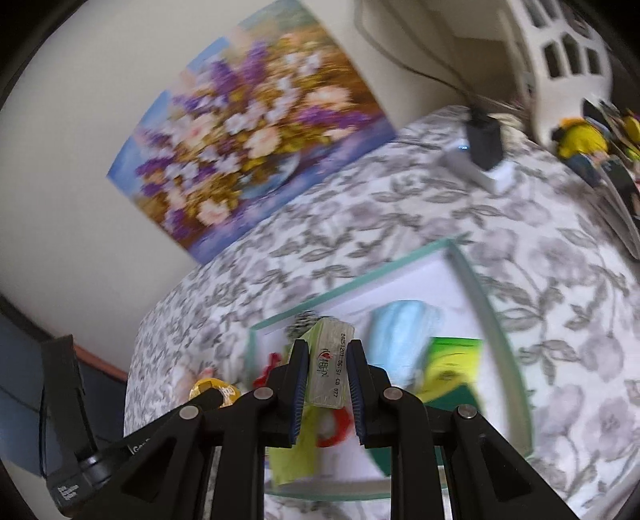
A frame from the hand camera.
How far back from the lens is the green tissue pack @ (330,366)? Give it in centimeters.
About 13.2 centimeters.
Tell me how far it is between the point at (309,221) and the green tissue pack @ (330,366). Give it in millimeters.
Straight line: 350 millimeters.
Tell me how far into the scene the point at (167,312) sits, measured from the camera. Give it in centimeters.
It's roughly 64.7 centimeters from the lens.
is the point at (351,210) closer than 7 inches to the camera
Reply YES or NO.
NO
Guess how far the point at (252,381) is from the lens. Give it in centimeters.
Estimated at 30.3 centimeters.
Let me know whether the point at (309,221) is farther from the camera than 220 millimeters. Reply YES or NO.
YES
